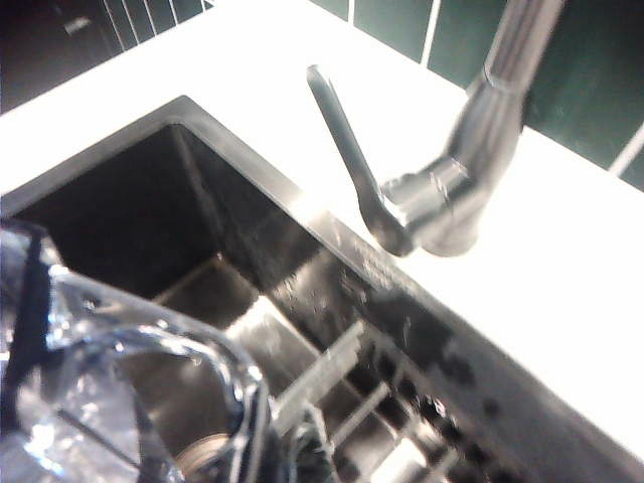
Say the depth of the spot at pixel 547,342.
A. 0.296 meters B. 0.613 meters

A

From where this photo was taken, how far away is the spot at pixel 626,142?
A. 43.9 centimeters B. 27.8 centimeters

B

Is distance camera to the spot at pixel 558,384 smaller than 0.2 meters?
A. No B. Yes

A

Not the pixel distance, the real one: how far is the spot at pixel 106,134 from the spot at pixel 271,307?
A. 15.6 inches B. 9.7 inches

B

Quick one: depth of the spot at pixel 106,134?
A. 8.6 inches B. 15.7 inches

B

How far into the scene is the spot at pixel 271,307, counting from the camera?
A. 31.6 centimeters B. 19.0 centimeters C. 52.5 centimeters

C

